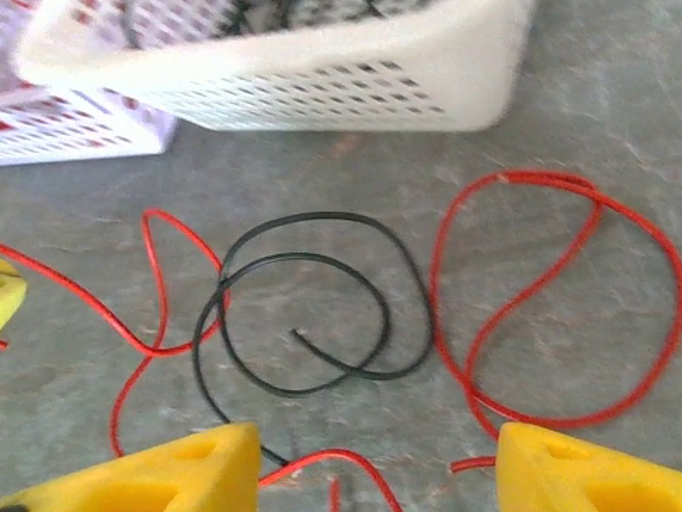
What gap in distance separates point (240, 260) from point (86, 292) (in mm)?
101

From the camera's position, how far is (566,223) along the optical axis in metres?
0.218

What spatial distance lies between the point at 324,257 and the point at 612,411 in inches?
5.60

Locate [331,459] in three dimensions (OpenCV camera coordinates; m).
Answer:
(-0.003, 0.084, 0.229)

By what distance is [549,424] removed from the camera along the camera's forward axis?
0.630ft

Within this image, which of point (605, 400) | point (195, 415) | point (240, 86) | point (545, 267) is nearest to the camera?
point (605, 400)

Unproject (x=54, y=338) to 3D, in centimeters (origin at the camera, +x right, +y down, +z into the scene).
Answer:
(-17.6, 5.1, 35.0)

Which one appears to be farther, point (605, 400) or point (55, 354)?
point (55, 354)

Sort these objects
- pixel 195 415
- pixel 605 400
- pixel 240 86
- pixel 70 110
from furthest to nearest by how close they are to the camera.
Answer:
pixel 70 110 > pixel 195 415 > pixel 240 86 > pixel 605 400

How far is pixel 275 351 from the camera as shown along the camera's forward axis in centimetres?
26.4

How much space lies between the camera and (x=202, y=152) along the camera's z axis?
0.350 m

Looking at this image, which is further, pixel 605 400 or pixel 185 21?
pixel 185 21

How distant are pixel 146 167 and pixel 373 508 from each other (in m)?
0.265

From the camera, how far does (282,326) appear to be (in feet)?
0.878

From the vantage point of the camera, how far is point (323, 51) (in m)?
0.169

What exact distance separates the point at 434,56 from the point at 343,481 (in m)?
0.166

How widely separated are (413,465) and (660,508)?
0.153 meters

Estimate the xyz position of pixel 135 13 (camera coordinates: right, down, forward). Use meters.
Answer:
(-0.118, -0.141, 0.320)

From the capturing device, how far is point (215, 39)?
0.354 metres

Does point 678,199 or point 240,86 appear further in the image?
point 240,86

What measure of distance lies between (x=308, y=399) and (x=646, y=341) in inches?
5.50

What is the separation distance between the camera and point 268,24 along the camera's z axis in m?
0.351

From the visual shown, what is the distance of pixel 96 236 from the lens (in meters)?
0.370
